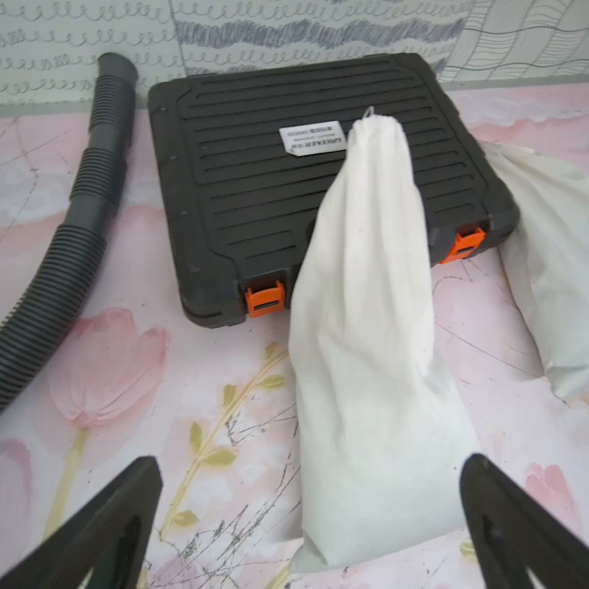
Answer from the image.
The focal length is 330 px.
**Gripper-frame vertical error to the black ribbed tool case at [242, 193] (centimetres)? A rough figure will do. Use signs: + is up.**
2

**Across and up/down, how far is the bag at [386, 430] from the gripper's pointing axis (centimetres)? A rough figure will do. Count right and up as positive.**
[5, -10]

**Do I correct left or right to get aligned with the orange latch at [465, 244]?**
right

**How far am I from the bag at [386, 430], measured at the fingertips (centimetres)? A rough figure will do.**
15

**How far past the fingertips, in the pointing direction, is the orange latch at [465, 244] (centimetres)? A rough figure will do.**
28

